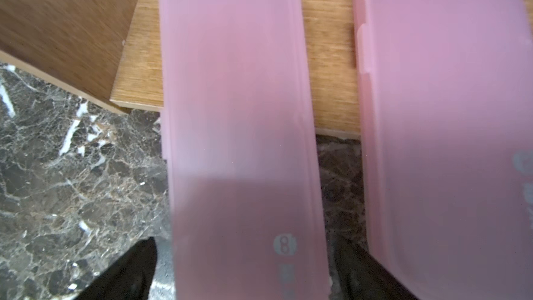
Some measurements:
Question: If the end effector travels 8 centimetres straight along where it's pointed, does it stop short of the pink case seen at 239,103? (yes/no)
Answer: No

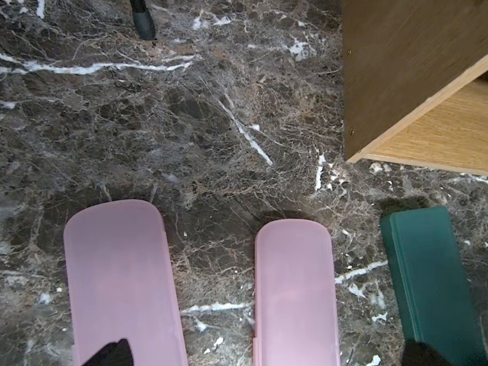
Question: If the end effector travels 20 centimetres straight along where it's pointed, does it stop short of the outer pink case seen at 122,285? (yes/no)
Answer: No

